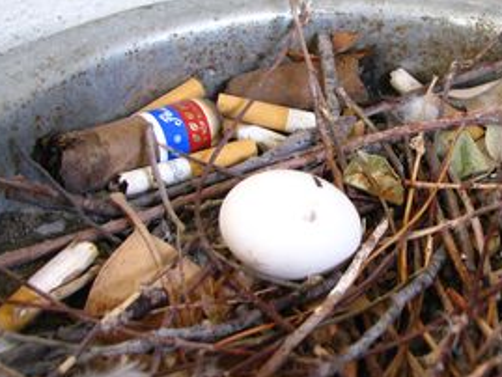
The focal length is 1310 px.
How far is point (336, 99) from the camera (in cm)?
41.4
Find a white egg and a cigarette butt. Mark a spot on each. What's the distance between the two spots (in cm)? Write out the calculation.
White egg: at (290, 224), depth ≈ 34.8 cm
Cigarette butt: at (30, 297), depth ≈ 35.5 cm
Offset across the image ≈ 7.4 cm
Depth offset = 35.5 − 34.8 = 0.7 cm
Straight-line distance = √(offset across the image² + depth offset²) = √(7.4² + 0.7²) = 7.4 cm
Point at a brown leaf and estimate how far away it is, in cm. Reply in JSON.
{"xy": [127, 271], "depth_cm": 35.8}
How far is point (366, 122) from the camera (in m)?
0.399
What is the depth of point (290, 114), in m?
0.419
